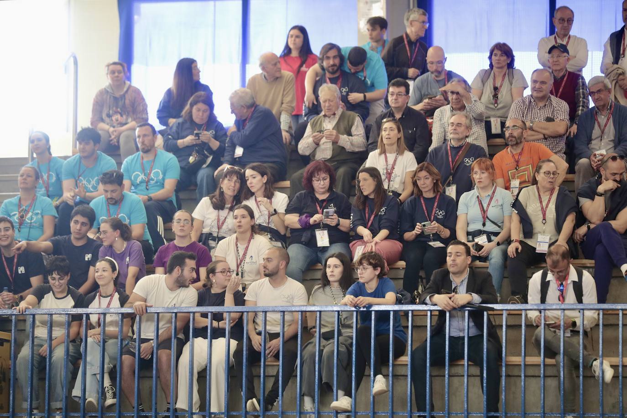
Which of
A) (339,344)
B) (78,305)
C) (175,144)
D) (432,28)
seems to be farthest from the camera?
(432,28)

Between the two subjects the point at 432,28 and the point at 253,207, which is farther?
the point at 432,28

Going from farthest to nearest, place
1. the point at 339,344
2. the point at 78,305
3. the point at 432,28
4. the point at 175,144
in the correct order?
the point at 432,28 → the point at 175,144 → the point at 78,305 → the point at 339,344

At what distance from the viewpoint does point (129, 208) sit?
1584 centimetres

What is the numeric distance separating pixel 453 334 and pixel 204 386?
186 centimetres

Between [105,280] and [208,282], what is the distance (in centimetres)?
80

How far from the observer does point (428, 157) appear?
52.6 ft

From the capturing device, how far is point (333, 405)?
35.2 ft

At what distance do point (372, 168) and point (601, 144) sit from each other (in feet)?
8.87

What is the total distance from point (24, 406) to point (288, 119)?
669cm

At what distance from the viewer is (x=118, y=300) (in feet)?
44.4

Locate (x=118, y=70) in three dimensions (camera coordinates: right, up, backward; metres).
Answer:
(-2.15, 1.52, -19.50)

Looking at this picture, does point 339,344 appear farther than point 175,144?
No

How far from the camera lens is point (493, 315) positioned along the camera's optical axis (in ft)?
42.9

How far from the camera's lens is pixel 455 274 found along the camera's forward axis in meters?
12.4

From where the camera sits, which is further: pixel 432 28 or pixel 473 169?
pixel 432 28

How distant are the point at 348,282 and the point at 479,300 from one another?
171 cm

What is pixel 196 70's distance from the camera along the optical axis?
1916 centimetres

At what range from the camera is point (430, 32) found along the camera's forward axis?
77.8 ft

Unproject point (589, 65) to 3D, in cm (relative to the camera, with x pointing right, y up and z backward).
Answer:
(352, 183, -2258)

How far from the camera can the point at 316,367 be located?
10437 millimetres

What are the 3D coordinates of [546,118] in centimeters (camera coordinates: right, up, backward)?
(220, 85, -1675)

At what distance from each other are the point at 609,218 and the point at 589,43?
29.5 feet
